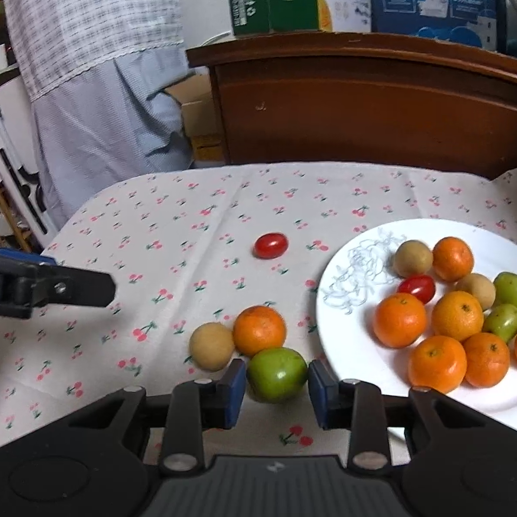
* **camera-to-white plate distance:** 145 mm
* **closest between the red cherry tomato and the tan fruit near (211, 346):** The tan fruit
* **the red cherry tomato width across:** 29 mm
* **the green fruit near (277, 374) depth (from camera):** 138 mm
